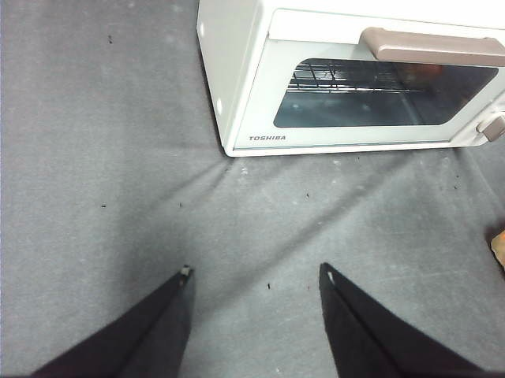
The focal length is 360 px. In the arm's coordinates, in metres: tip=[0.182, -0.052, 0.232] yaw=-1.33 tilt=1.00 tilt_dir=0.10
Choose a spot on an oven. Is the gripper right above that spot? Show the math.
Oven: pixel (260, 103)
Spot straight below the gripper: (204, 376)
Gap right in the picture ≈ 0.023 m
Gap up in the picture ≈ 0.204 m
Picture right, in the arm's axes = (cos(yaw), sin(yaw)) = (cos(-1.33), sin(-1.33)) = (0.238, -0.971)
Picture up, in the arm's axes = (-sin(yaw), cos(yaw)) = (0.971, 0.238)
Move = gap right × picture right + gap up × picture up = 0.023 × (0.238, -0.971) + 0.204 × (0.971, 0.238) = (0.204, 0.026) m
New position = tip + move = (0.182, -0.052) + (0.204, 0.026) = (0.386, -0.026) m
Length of the move = √(0.204² + 0.026²) = 0.206 m
Lined up (within 0.02 m)? 0.206 ≥ 0.02, so no
